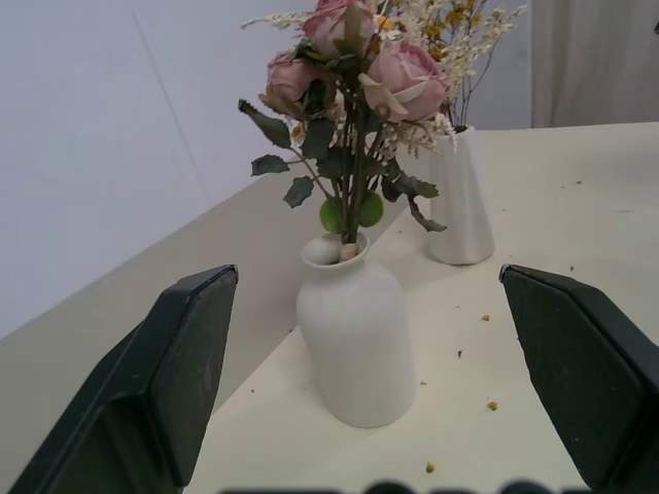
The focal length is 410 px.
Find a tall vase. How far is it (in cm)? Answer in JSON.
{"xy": [351, 306], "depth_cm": 26.3}
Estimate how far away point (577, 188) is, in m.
0.541
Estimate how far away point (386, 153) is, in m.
0.250
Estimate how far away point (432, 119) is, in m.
0.238
